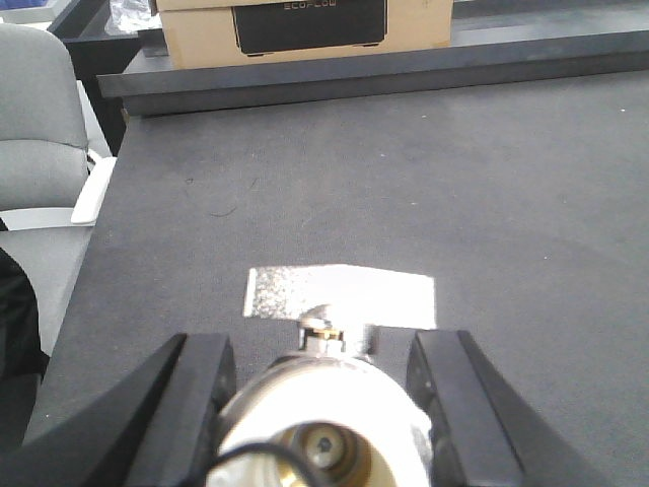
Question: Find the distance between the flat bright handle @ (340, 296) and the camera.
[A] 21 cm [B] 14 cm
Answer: B

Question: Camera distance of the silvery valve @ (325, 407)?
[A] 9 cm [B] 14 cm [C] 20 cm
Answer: A

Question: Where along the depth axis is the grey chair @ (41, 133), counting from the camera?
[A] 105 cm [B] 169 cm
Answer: A

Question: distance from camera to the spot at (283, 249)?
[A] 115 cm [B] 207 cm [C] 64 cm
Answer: C

